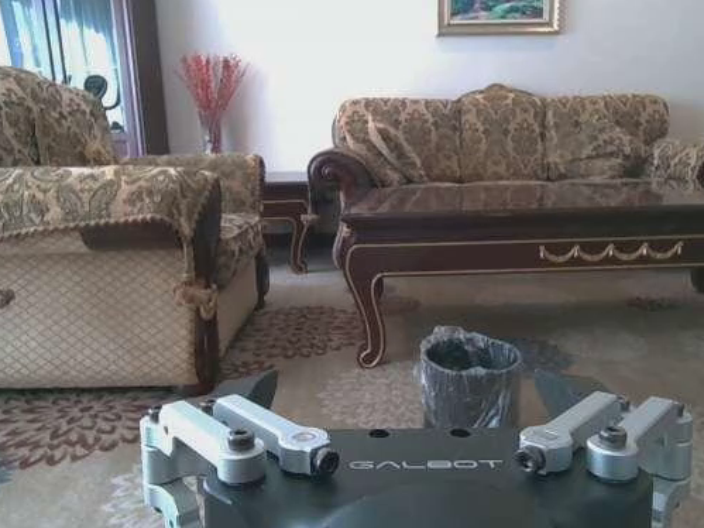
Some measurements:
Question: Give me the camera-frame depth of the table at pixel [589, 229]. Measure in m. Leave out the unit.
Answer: 1.67

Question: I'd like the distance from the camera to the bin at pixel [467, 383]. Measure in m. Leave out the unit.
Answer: 1.12

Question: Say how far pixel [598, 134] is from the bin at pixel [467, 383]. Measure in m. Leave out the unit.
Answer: 2.55

